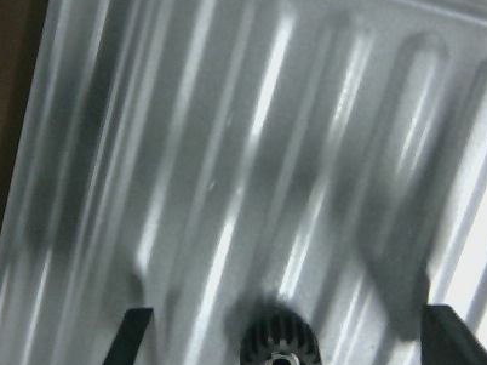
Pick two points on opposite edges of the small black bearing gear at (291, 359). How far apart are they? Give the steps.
Actual span ≈ 2.1 cm
Edge pixels: (240, 359), (320, 359)
Span in pixels = 320 - 240 = 80 px
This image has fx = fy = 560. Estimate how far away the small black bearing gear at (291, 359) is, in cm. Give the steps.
Distance = focal length * actual span / span in pixels = 560 * 2.1 / 80 = 14.7 cm
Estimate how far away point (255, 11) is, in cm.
14.3
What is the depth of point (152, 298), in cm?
15.7
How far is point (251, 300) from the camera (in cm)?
15.6
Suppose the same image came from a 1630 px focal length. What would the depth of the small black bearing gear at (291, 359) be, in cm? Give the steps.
Distance = focal length * actual span / span in pixels = 1630 * 2.1 / 80 = 42.8 cm
